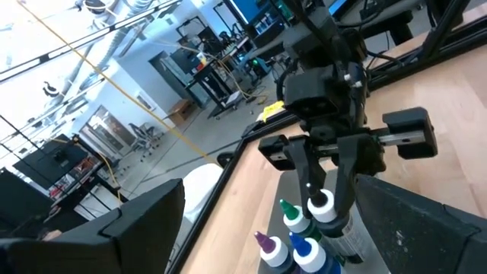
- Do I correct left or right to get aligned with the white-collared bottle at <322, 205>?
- Right
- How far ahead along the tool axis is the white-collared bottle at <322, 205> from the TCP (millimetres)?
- Around 98 mm
